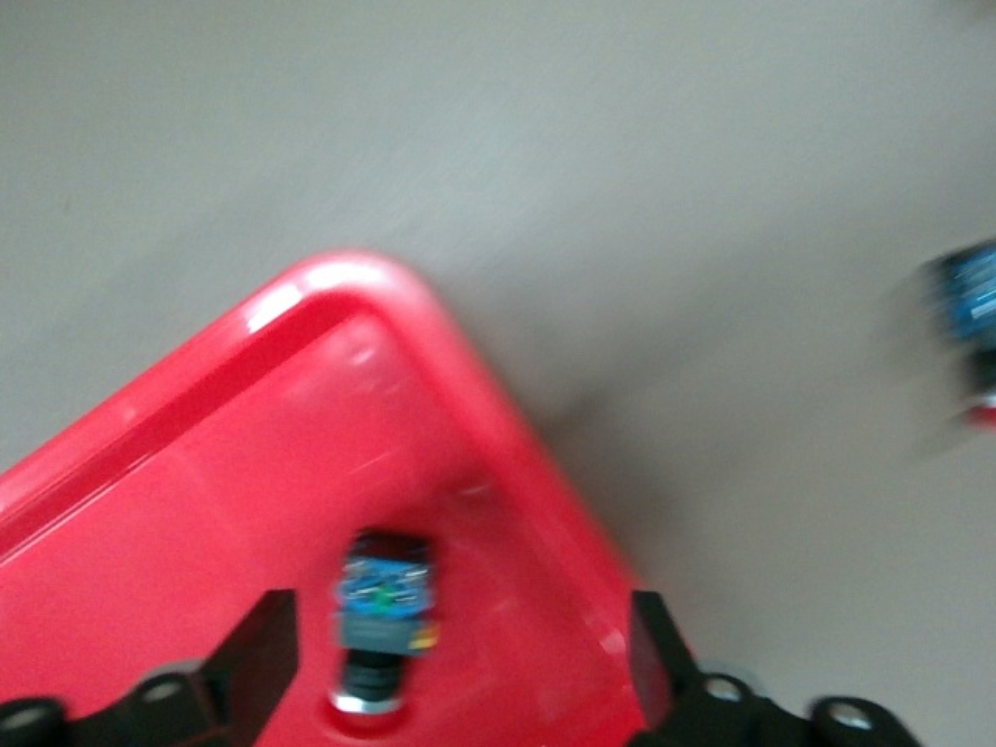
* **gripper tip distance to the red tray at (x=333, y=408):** 11.4 cm
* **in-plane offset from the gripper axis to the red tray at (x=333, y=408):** left 5.9 cm; up 4.3 cm
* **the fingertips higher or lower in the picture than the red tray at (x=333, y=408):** lower
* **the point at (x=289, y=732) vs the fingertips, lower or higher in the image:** lower
